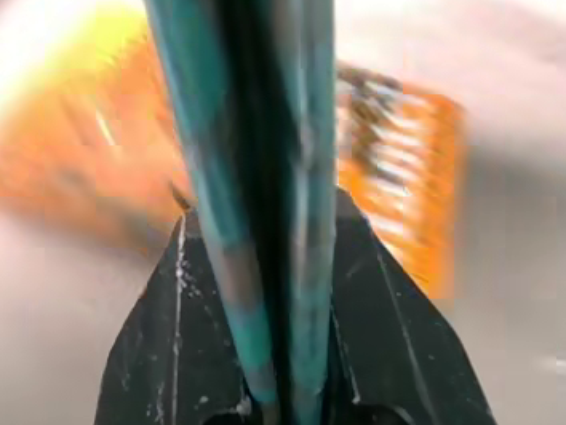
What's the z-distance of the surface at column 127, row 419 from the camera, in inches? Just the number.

2.3

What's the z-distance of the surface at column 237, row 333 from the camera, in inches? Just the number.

2.4

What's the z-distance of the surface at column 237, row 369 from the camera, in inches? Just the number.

2.4

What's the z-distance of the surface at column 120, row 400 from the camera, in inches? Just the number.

2.4

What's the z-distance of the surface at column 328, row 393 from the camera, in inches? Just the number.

2.5

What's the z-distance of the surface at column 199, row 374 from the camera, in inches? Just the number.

2.4

